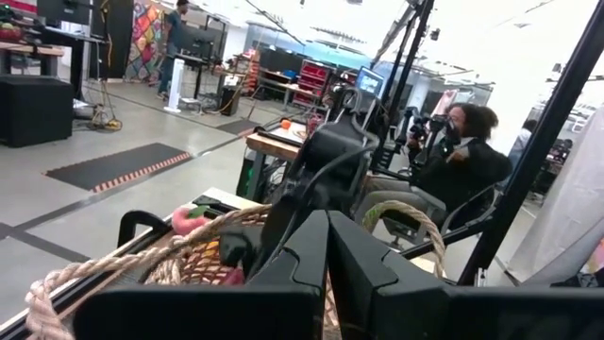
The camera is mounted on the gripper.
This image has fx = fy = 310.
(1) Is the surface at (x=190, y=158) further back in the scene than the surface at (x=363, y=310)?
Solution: Yes
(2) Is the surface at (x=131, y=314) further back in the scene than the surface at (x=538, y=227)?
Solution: No
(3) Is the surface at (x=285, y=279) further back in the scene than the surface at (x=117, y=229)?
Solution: No
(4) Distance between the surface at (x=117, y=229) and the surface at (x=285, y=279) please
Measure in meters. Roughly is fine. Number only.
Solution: 2.4
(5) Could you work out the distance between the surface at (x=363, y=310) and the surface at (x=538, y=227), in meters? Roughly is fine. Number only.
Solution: 3.7
